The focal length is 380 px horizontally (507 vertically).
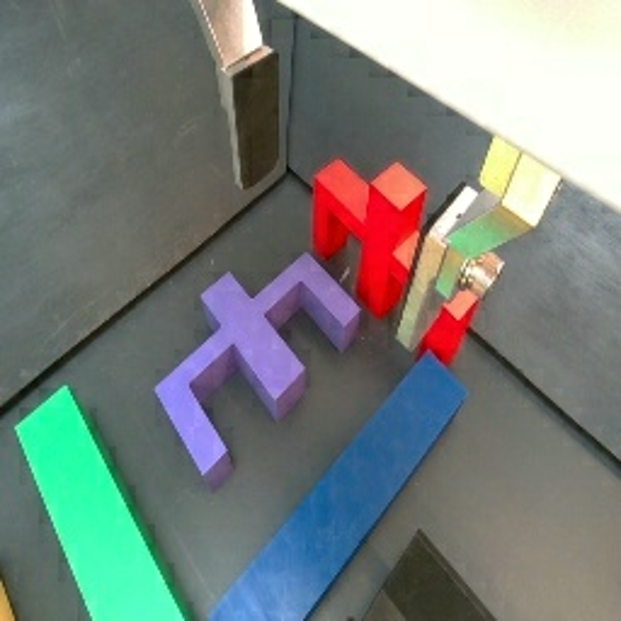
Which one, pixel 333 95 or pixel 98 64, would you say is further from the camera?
pixel 333 95

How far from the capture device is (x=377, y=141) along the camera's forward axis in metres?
0.379

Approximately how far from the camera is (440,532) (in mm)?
264

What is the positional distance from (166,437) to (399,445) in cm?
17.7

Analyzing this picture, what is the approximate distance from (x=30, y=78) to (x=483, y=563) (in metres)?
0.435

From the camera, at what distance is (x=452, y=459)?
0.945ft

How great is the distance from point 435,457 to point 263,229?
0.234 metres

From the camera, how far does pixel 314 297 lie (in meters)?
0.326

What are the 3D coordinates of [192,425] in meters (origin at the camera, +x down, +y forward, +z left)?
(0.060, 0.269, 0.078)

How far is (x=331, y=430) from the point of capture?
29.9 cm

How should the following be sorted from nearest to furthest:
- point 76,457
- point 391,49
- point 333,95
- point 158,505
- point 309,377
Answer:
point 391,49 < point 76,457 < point 158,505 < point 309,377 < point 333,95

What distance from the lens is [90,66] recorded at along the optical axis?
1.056ft

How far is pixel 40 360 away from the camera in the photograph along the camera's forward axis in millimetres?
312

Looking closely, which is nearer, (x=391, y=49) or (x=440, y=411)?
(x=391, y=49)

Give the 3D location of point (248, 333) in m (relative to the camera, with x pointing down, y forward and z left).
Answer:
(0.012, 0.304, 0.044)

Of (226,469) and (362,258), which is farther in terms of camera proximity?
(362,258)

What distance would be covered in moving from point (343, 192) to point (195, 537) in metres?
0.232

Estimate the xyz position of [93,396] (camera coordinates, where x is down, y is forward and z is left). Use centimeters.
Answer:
(5.2, 31.3, 17.4)

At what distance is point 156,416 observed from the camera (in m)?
0.305

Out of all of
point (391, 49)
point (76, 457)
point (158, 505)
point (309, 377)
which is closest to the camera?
point (391, 49)

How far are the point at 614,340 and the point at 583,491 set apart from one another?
0.087 m

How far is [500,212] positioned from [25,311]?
0.346 m

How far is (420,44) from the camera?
0.066m
